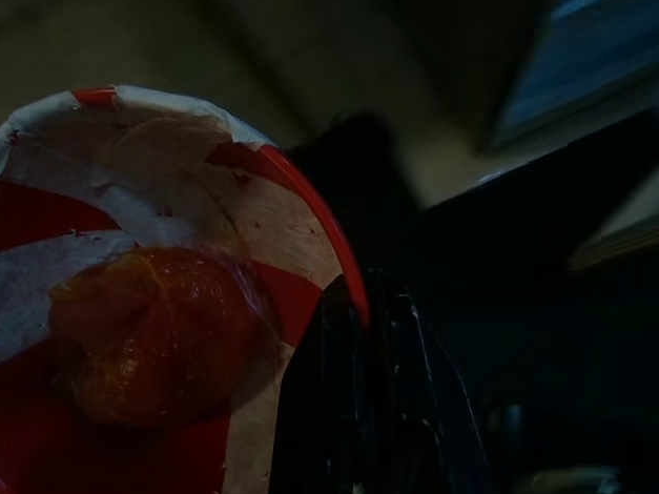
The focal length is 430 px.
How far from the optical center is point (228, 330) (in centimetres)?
14.3

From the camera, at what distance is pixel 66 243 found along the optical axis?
147mm

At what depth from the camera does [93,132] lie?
10.8cm

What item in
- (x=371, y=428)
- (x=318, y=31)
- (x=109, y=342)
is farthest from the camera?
(x=318, y=31)

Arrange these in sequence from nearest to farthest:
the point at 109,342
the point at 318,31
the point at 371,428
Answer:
the point at 371,428
the point at 109,342
the point at 318,31

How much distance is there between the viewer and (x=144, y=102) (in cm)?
9.1

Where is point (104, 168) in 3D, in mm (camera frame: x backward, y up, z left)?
(-128, 23, 67)

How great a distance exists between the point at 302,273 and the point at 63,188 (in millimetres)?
79

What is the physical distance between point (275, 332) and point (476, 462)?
100 mm

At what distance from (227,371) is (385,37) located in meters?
0.810

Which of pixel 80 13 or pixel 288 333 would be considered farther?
pixel 80 13

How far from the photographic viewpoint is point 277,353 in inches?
6.02

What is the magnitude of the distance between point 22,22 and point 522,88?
1038 millimetres

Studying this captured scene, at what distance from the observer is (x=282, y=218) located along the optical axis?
128 millimetres

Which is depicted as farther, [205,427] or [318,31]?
[318,31]

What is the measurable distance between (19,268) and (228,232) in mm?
69

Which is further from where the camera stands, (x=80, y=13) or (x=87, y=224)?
(x=80, y=13)

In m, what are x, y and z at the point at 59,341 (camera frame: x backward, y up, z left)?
(-0.140, -0.031, 0.089)

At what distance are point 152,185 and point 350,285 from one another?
0.084 metres

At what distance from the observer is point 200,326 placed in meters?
0.138

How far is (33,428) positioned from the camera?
0.138 meters

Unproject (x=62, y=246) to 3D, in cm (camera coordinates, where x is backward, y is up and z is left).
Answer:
(-14.7, 0.0, 9.2)

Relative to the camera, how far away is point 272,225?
5.26 inches
